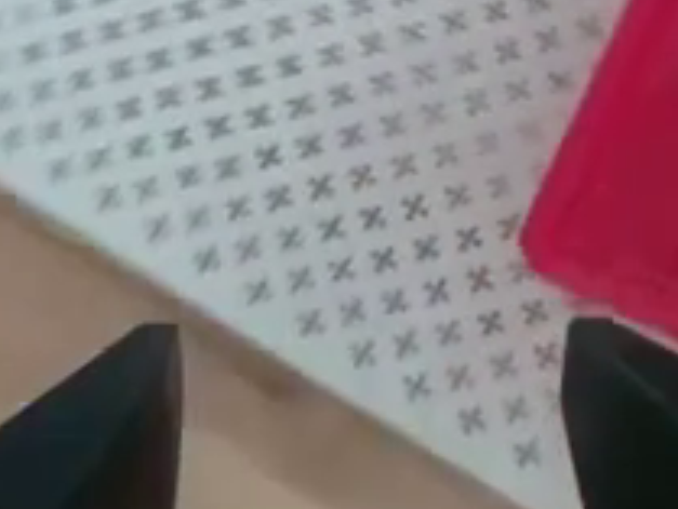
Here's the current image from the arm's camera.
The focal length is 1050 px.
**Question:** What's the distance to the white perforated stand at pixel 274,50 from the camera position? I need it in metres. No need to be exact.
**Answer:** 0.28 m

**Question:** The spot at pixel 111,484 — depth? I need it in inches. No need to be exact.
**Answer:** 3 in

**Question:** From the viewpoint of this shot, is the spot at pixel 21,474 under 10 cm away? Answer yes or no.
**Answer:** yes

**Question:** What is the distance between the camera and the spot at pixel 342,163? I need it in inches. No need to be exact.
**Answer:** 11 in

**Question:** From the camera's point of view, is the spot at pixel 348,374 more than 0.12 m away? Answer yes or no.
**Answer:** yes

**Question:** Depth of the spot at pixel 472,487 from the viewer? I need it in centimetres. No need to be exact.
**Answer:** 41 cm

